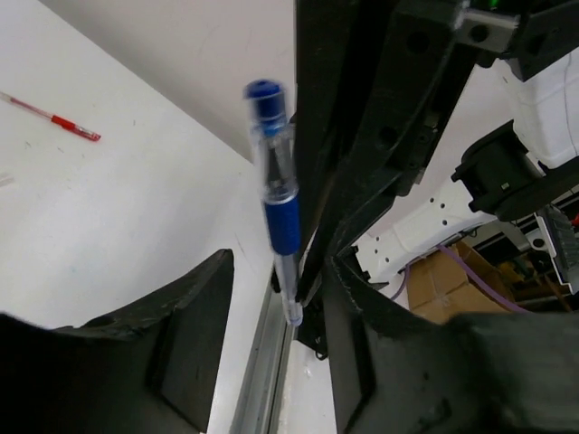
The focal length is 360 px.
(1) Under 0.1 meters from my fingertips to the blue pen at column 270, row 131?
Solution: yes
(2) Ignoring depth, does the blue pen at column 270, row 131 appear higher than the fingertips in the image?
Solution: yes
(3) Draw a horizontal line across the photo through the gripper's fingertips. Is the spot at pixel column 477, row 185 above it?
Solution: yes
